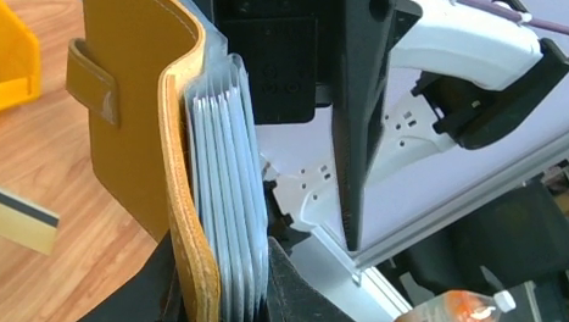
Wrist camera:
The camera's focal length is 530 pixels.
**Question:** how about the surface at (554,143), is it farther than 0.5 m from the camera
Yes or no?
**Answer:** Yes

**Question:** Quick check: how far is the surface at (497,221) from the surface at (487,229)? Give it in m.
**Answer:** 0.07 m

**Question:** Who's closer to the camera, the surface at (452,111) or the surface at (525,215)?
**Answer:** The surface at (452,111)

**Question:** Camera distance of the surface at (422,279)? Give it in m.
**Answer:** 2.42 m

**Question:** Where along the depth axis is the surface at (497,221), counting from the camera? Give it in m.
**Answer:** 2.72 m

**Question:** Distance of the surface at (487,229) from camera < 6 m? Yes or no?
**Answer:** Yes

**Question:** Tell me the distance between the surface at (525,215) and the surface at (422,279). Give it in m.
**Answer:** 0.69 m

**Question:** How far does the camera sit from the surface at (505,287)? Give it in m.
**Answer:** 2.44 m

